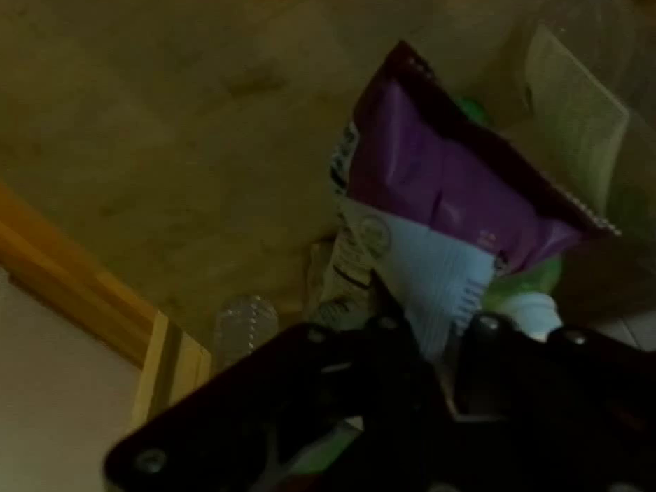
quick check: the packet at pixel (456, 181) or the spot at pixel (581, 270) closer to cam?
the packet at pixel (456, 181)
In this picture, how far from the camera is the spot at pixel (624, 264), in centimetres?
51.7 centimetres
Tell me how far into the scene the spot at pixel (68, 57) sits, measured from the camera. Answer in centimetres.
34.3 centimetres
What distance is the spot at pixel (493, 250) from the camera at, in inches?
5.1 inches
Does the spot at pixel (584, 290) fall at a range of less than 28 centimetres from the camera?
no
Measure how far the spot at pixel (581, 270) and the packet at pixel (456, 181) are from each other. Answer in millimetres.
450 millimetres
